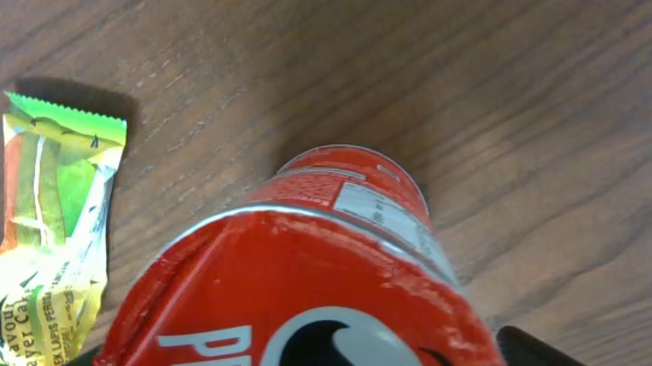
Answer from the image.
Q1. Numbering them 1 and 2 from the right in this photo, which gets number 1, the red can at (298, 326) or the yellow Apollo cake packet at (65, 142)?
A1. The red can

Q2. The gripper is over the yellow Apollo cake packet at (65, 142) and must go to the red can at (298, 326). Which way across the image should it move, left or right?
A2. Right

Q3. If your eyes travel up the frame, which of the yellow Apollo cake packet at (65, 142) or the red can at (298, 326) is the final one they meet?
A3. The yellow Apollo cake packet

Q4. Which of the red can at (298, 326) or the yellow Apollo cake packet at (65, 142) survives longer if the picture is cropped downward from its top?
A4. The red can

